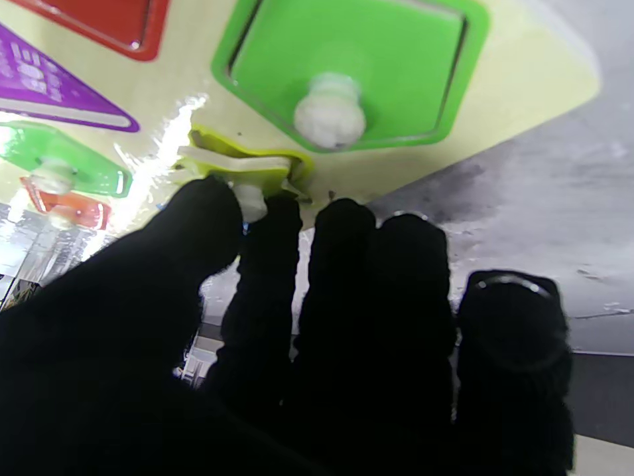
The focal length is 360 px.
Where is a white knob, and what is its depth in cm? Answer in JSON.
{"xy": [329, 111], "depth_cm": 6.7}
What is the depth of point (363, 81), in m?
0.071
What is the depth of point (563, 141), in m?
0.081
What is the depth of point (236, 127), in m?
0.093
